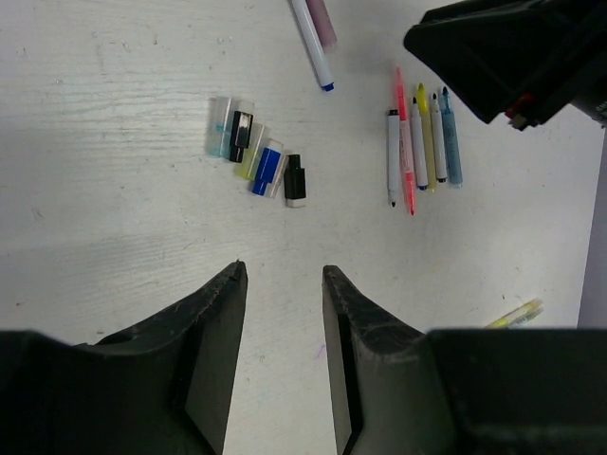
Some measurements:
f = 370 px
1. Which is at a greater distance from the camera, the spot at pixel (526, 399) or the spot at pixel (52, 222)?
the spot at pixel (52, 222)
2. Give the depth of the spot at pixel (217, 292) relative to the camera.
0.110 m
3. Could you check if the spot at pixel (557, 100) is closer to the camera than 0.1 m? Answer yes or no.
no
4. camera to the spot at pixel (218, 75) distance pls
0.245 m
5. Can you tell how far the spot at pixel (253, 81) is from the camera?
0.259 m
6. Taking 0.1 m as the threshold, is the spot at pixel (295, 410) beyond it from the camera? Answer yes or no.
yes
